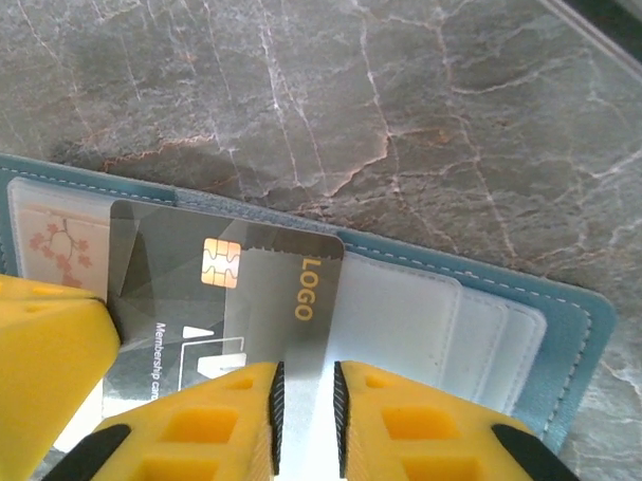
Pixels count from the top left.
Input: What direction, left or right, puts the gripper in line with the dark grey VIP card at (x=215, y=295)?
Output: left
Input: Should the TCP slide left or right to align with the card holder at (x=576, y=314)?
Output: right
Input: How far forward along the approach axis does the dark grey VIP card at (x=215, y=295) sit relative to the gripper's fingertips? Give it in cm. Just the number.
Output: 1.2
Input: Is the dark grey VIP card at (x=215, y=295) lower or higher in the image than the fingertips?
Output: higher
